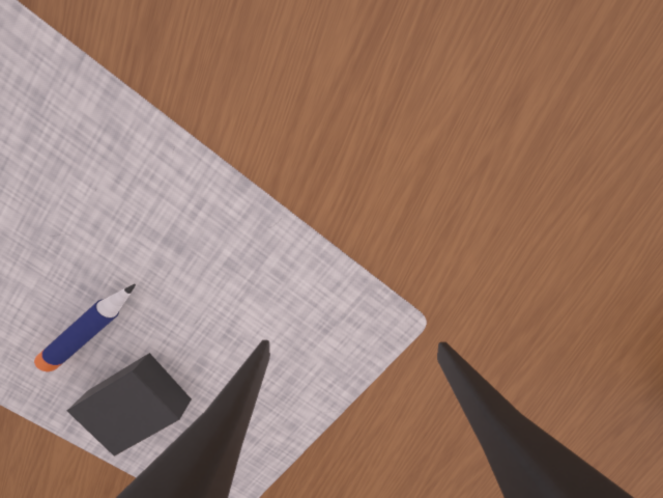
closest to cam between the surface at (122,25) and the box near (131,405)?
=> surface at (122,25)
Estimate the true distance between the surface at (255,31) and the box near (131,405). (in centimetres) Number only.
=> 28.5
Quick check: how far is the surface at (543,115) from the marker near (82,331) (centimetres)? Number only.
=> 36.4
